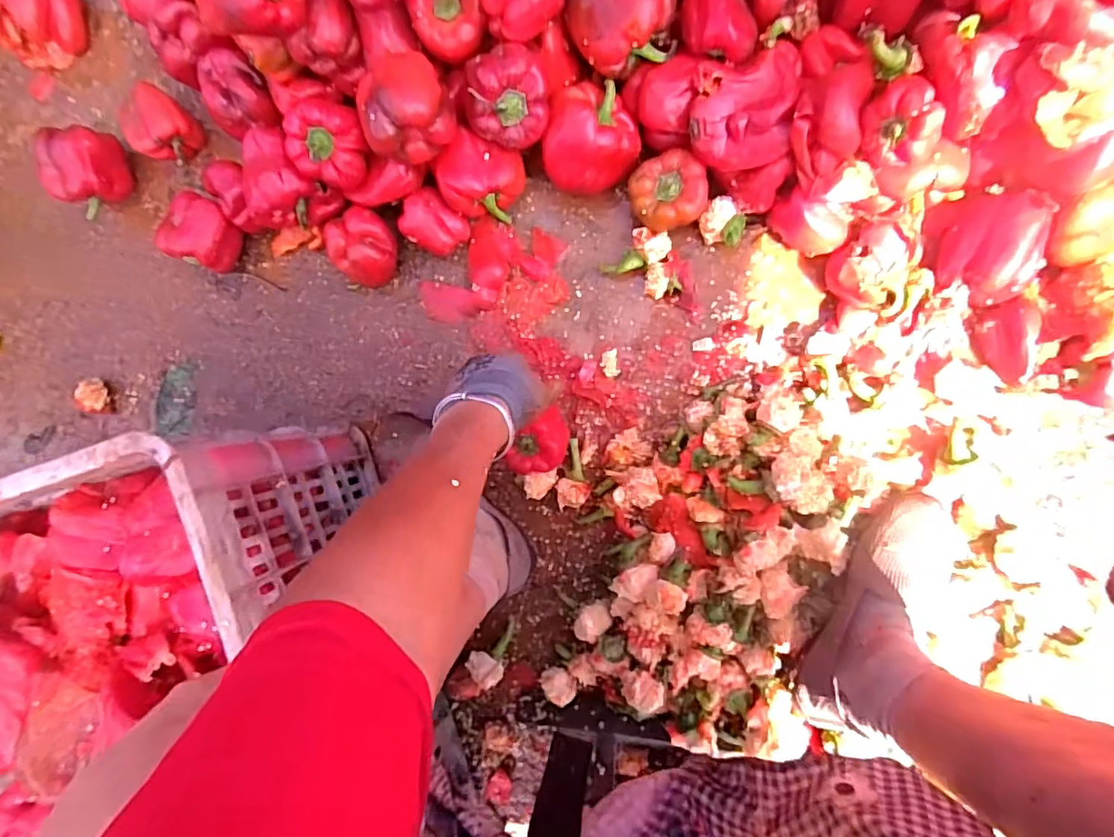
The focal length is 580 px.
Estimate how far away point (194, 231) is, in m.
0.656
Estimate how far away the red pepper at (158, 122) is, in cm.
70.0
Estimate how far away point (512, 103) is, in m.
0.531
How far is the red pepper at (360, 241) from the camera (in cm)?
66.7
